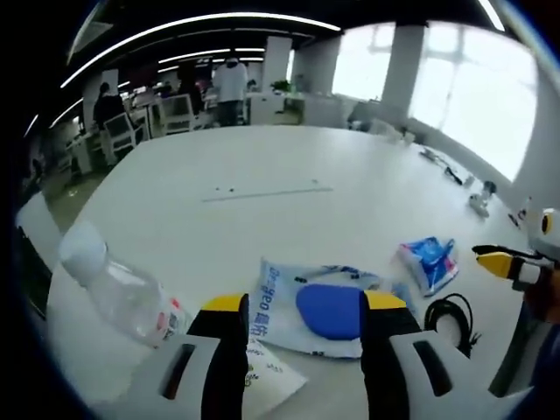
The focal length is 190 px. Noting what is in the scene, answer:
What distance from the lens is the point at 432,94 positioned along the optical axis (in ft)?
5.031

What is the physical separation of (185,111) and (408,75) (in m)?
3.050

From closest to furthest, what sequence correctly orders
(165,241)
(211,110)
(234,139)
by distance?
(165,241)
(234,139)
(211,110)

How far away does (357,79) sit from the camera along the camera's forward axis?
2758 mm

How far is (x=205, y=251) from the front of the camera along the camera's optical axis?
257 mm

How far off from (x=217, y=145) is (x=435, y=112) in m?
2.533

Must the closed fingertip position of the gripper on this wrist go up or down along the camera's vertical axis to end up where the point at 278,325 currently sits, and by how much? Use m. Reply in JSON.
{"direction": "down", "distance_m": 0.071}

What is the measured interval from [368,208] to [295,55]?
6081mm

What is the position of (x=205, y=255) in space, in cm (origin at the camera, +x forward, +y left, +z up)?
(25.2, 13.9, -5.9)

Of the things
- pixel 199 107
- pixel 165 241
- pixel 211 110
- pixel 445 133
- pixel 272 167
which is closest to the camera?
pixel 165 241

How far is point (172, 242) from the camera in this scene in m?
0.256

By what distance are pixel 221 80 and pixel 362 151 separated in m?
2.185

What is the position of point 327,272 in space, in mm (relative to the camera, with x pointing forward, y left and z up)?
(250, -42, -79)

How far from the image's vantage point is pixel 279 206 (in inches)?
14.23

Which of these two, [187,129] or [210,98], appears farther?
[210,98]

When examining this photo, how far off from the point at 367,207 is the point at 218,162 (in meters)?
0.415

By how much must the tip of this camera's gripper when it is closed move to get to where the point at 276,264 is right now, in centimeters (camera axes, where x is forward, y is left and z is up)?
(11.6, 2.6, -1.4)

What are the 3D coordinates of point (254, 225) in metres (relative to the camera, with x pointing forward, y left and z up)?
(0.314, 0.075, -0.016)

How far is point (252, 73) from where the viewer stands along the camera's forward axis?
13.091 ft

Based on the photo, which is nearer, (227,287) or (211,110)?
(227,287)

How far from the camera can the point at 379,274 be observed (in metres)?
0.262

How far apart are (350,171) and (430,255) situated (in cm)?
33.3

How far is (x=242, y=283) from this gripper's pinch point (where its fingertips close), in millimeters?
131

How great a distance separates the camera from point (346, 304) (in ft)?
0.689

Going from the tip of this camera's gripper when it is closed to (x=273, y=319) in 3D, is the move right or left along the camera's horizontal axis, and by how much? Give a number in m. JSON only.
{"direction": "left", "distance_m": 0.025}

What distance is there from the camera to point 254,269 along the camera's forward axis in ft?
0.809

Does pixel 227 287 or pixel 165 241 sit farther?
pixel 165 241
